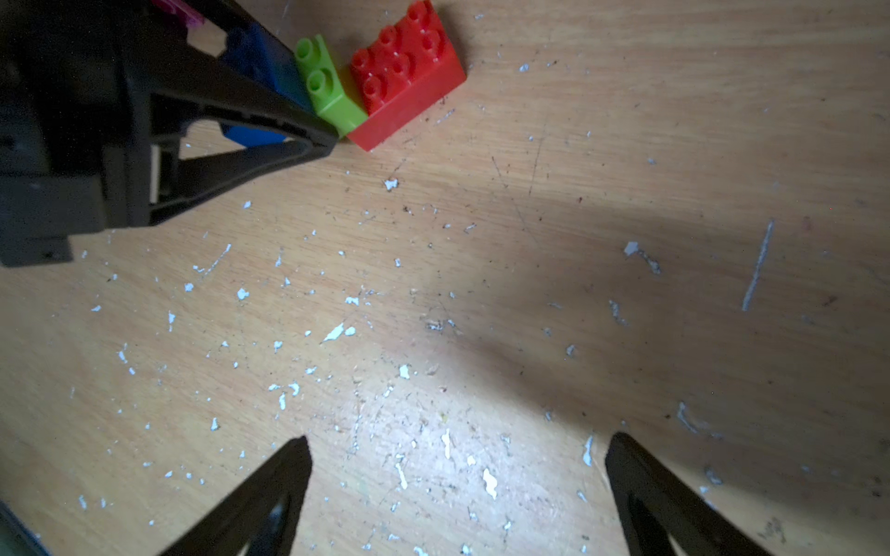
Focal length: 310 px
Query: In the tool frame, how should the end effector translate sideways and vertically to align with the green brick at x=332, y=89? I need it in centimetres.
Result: The in-plane displacement from the gripper axis to the green brick at x=332, y=89 amounts to 5 centimetres to the left and 9 centimetres up.
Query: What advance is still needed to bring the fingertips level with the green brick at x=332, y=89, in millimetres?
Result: 93 millimetres.
